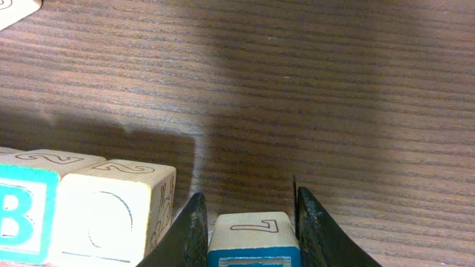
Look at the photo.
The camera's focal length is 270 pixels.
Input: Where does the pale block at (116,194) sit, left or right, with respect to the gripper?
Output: Left.
